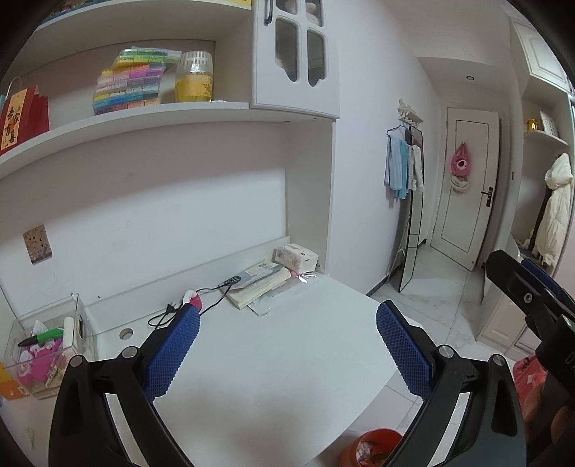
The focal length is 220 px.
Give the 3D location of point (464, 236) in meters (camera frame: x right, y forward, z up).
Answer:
(2.291, 2.143, 0.131)

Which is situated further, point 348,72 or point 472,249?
point 472,249

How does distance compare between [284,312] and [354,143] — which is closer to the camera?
[284,312]

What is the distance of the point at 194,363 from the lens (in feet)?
1.44

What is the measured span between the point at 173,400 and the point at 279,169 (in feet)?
2.51

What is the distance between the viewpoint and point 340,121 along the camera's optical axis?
88.8cm

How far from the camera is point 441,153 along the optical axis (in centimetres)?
220.0

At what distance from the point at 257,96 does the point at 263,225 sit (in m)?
0.48

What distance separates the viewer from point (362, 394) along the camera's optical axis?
1.212 ft

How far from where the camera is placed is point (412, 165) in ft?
4.40

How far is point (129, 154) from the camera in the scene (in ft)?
1.38

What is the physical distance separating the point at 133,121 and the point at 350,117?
38.08 inches

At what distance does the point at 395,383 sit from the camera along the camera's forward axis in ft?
3.30

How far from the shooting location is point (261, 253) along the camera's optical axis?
807 mm

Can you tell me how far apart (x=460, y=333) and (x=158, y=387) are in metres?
1.98

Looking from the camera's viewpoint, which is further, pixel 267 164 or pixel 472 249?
pixel 472 249

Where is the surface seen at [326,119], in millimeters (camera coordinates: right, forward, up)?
(120, 567, 378)

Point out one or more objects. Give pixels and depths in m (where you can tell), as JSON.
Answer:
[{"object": "red paper gift bag", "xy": [24, 114]}, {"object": "open booklet", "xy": [259, 282], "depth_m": 0.685}, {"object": "white desk", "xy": [273, 363], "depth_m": 0.459}, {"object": "round orange plastic bin", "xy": [373, 447]}]
